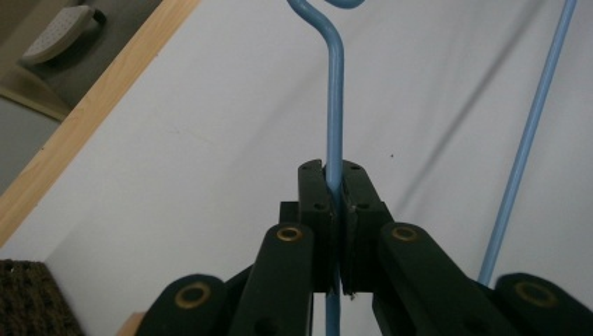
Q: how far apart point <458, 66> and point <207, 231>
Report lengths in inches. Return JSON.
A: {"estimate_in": 8.7}
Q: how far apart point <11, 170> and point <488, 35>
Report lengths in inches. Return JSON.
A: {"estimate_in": 61.1}
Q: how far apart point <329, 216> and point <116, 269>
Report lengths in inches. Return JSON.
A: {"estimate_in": 9.7}
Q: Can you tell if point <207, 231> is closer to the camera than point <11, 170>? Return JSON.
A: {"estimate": true}
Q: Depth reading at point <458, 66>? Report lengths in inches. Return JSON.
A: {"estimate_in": 8.4}
